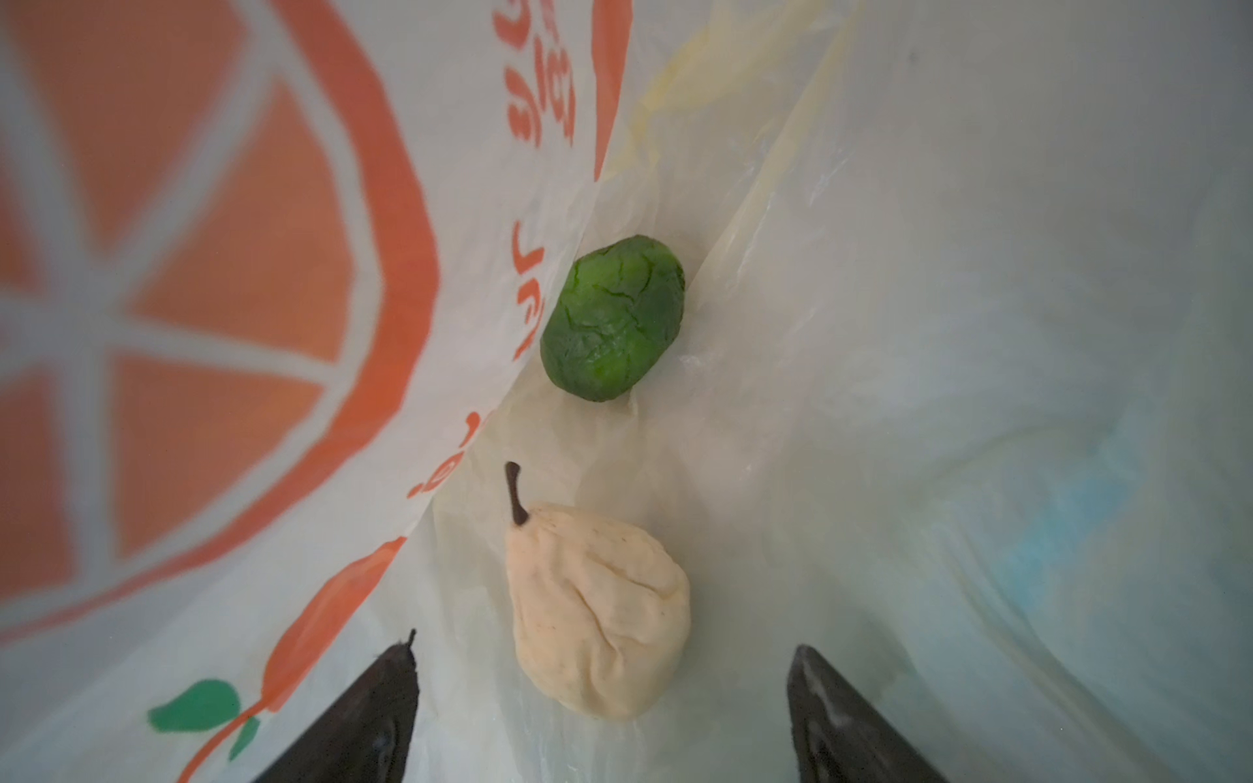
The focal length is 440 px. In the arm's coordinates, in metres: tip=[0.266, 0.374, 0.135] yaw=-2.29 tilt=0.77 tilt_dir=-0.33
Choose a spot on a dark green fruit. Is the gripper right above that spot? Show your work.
Dark green fruit: pixel (615, 318)
Where the gripper would land: (703, 582)
Gap right in the image ≈ -0.030 m
Gap up in the image ≈ 0.110 m
Image right, in the arm's axes = (cos(yaw), sin(yaw)) = (cos(-2.29), sin(-2.29)) = (-0.659, -0.752)
Image up, in the arm's axes = (-sin(yaw), cos(yaw)) = (0.752, -0.659)
Move = gap right * image right + gap up * image up = -0.030 * (-0.659, -0.752) + 0.110 * (0.752, -0.659) = (0.102, -0.050) m
Goal = tip + move = (0.266, 0.374) + (0.102, -0.050) = (0.368, 0.324) m
Length of the move = sqrt(0.102^2 + (-0.050)^2) = 0.114 m
Lined up (within 0.02 m)? 0.114 >= 0.02, so no
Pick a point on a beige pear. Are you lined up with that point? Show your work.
Beige pear: pixel (596, 610)
Where the gripper would land: (703, 582)
Gap right in the image ≈ -0.037 m
Gap up in the image ≈ -0.007 m
Image right, in the arm's axes = (cos(yaw), sin(yaw)) = (cos(-2.29), sin(-2.29)) = (-0.659, -0.752)
Image up, in the arm's axes = (-sin(yaw), cos(yaw)) = (0.752, -0.659)
Move = gap right * image right + gap up * image up = -0.037 * (-0.659, -0.752) + (-0.007) * (0.752, -0.659) = (0.019, 0.032) m
Goal = tip + move = (0.266, 0.374) + (0.019, 0.032) = (0.285, 0.406) m
Length of the move = sqrt(0.019^2 + 0.032^2) = 0.037 m
Lined up (within 0.02 m)? 0.037 >= 0.02, so no
